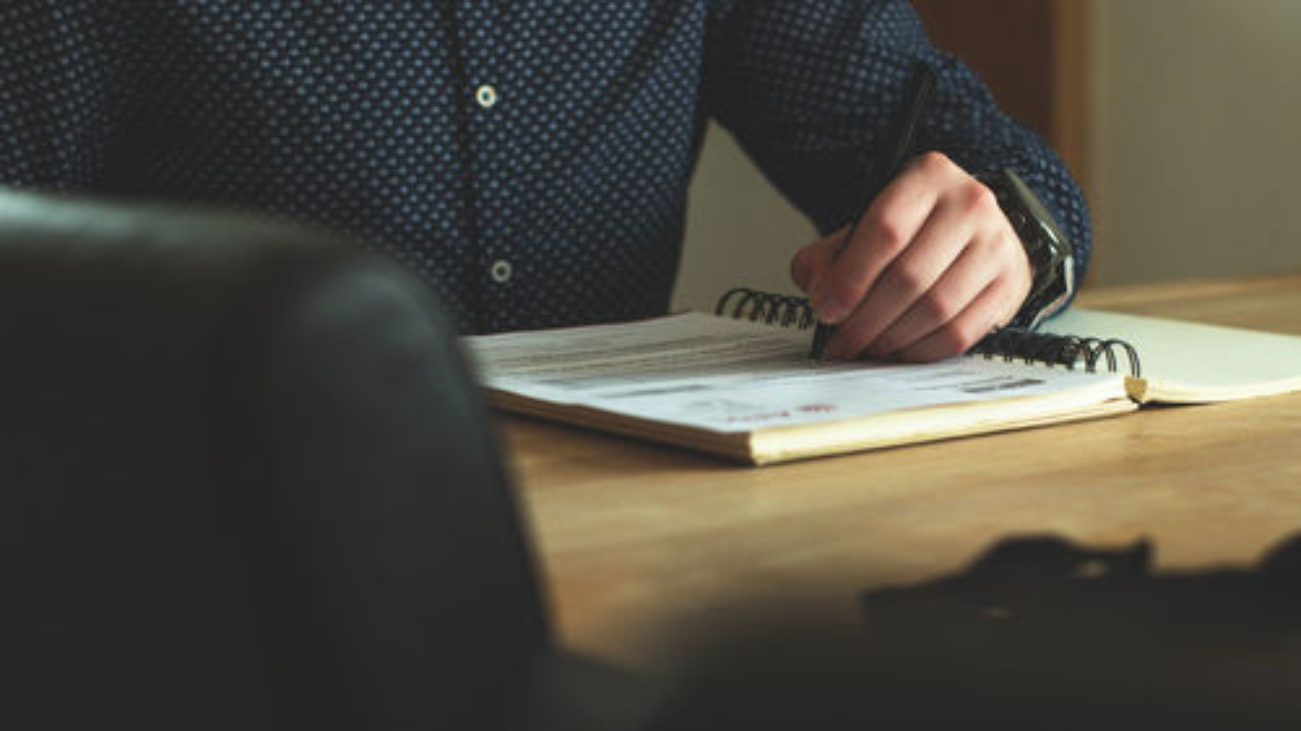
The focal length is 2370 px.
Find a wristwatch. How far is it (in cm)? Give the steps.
Pixel: (1036, 245)
Endpoints: (1010, 170), (1055, 310)
Size in the image = sqrt((1055 - 1010)^2 + (310 - 170)^2) = 147 px
True size: about 6.6 cm
Distance = focal length * true size / size in the image = 2370 * 6.6 / 147 = 106.4 cm
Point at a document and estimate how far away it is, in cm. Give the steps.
Pixel: (771, 386)
Endpoints: (474, 365), (1130, 407)
Size in the image = sqrt((1130 - 474)^2 + (407 - 365)^2) = 657 px
True size: about 24.3 cm
Distance = focal length * true size / size in the image = 2370 * 24.3 / 657 = 87.7 cm
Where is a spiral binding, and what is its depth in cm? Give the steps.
Pixel: (990, 344)
Endpoints: (719, 303), (1140, 365)
Size in the image = sqrt((1140 - 719)^2 + (365 - 303)^2) = 426 px
True size: about 17.1 cm
Distance = focal length * true size / size in the image = 2370 * 17.1 / 426 = 95.1 cm
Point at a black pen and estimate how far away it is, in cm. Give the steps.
Pixel: (888, 162)
Endpoints: (810, 357), (927, 63)
Size in the image = sqrt((927 - 810)^2 + (357 - 63)^2) = 316 px
True size: about 13.4 cm
Distance = focal length * true size / size in the image = 2370 * 13.4 / 316 = 100.5 cm
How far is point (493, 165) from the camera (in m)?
1.236
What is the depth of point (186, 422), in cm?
51.8
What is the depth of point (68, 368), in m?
0.535
